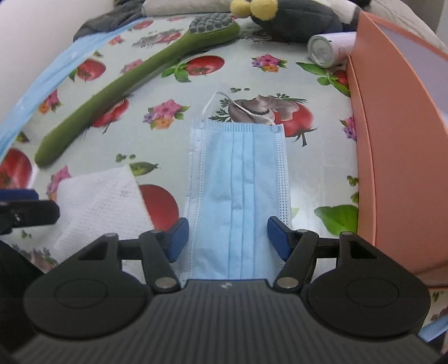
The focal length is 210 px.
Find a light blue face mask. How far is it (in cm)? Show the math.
Location: (238, 190)
Edges: (186, 199), (290, 208)
Size in pixels = √((290 - 186)² + (208 - 199)²) = 104 px
Physical size ≈ 9.2 cm
Distance from the camera = focal length × physical size / size in pixels = 210 × 9.2 / 104 = 18.6 cm
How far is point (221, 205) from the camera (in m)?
0.167
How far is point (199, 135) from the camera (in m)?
0.216
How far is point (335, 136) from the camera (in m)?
0.216
